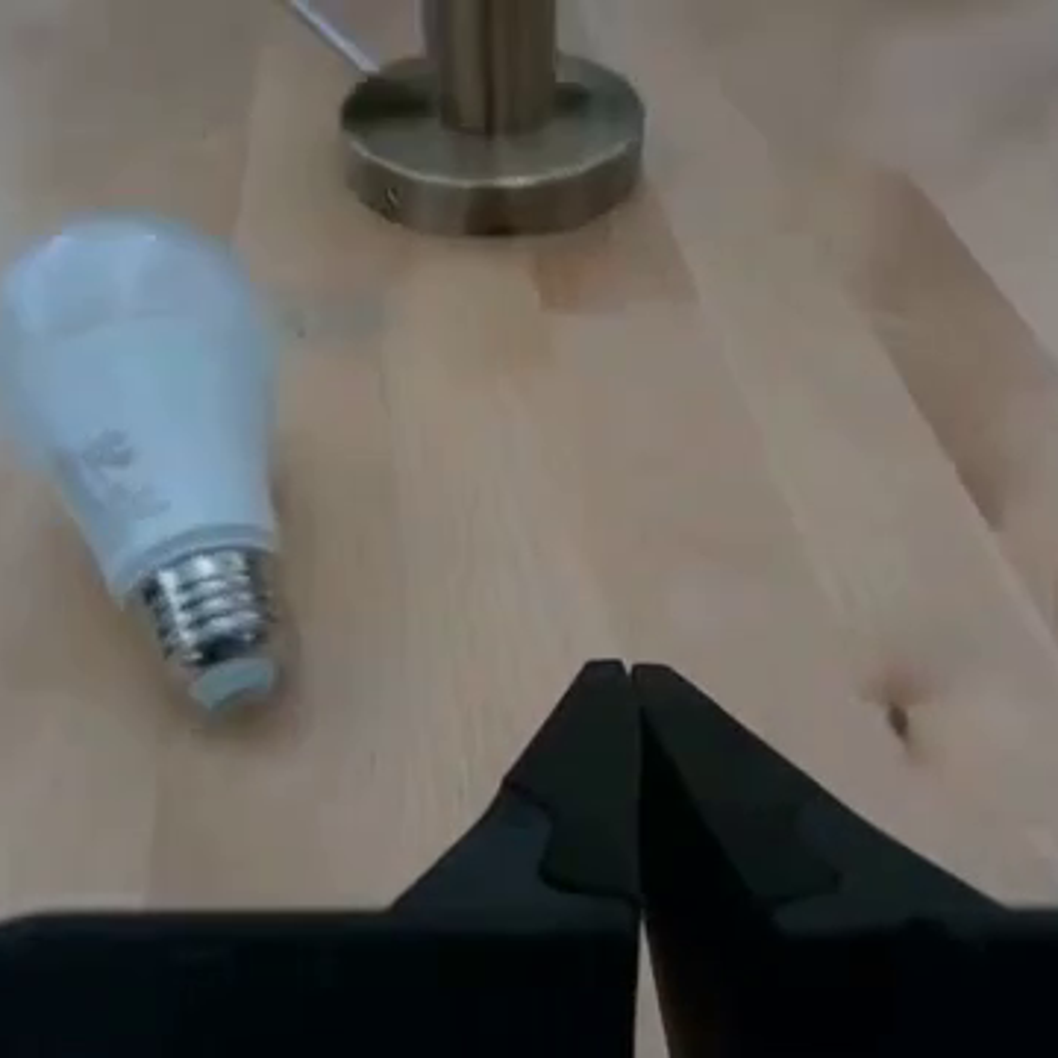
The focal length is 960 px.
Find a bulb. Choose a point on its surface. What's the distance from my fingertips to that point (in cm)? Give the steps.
Where the fingertips would meet: at (628, 704), depth ≈ 11.0 cm
Bulb: at (124, 351), depth ≈ 16.8 cm
Forward = object depth − fingertip depth = 16.8 − 11.0 = 5.8 cm
Right of the fingertips ≈ -8.4 cm
Down from the fingertips ≈ -5.2 cm
Distance = √(forward² + right² + down²) = √(5.8² + (-8.4)² + (-5.2)²) = 11.5 cm
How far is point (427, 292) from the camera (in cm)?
25.6
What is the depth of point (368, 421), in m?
0.222
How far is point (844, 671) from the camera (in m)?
0.179
